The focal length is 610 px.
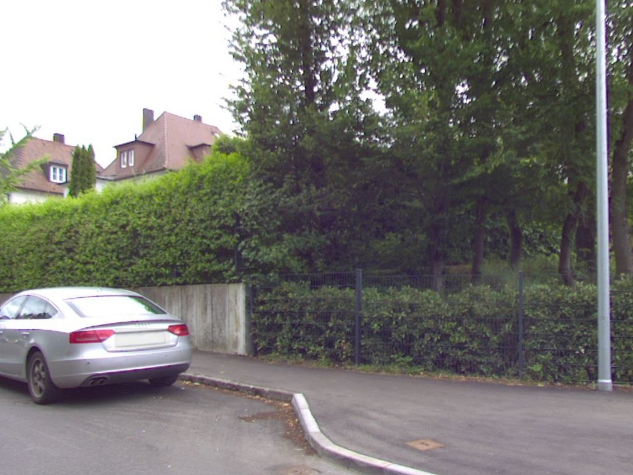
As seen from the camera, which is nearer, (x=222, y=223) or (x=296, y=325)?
(x=296, y=325)

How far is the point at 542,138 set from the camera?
32.6 feet

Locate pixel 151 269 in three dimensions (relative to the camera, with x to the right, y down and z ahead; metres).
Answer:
(-3.45, 0.66, 13.12)

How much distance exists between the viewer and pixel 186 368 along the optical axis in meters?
7.98

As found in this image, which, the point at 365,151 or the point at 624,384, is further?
the point at 365,151

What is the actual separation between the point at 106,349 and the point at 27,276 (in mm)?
11461

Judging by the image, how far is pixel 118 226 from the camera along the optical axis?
561 inches

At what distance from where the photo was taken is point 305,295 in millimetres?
10535

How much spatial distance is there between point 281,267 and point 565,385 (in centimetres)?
553

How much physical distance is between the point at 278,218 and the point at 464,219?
3.30 meters

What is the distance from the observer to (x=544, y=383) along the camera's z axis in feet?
26.3

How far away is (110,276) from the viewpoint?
47.0 ft

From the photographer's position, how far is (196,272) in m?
12.1

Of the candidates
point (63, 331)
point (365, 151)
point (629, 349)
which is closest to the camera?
point (63, 331)

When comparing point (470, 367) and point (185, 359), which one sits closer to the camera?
point (185, 359)

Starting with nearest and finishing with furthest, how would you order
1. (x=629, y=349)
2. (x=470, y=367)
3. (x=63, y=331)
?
(x=63, y=331) < (x=629, y=349) < (x=470, y=367)

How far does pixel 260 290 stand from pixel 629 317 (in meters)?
5.94

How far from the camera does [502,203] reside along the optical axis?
11833 millimetres

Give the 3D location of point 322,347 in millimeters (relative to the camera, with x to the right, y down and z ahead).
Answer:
(99, 1800, 10261)

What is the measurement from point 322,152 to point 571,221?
5577 millimetres

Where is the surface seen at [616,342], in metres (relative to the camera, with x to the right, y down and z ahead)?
(3.93, 1.33, 7.72)

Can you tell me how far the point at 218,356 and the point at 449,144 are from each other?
5417mm

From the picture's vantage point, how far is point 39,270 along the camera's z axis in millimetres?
16985
